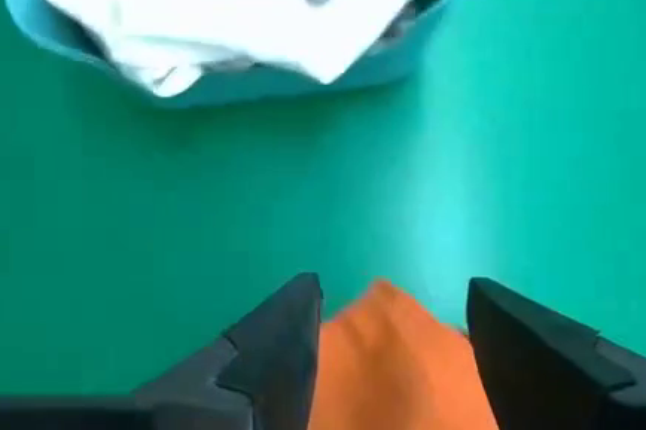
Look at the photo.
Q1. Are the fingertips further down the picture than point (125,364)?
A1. No.

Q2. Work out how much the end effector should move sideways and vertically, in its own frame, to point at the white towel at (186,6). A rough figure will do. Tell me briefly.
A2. Shift 110 millimeters to the left and 71 millimeters up.

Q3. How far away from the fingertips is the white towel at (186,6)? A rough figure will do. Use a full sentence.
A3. The distance from the fingertips to the white towel at (186,6) is 255 millimeters.

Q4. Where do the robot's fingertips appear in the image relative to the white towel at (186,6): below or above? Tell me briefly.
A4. The robot's fingertips appear below the white towel at (186,6) in the image.

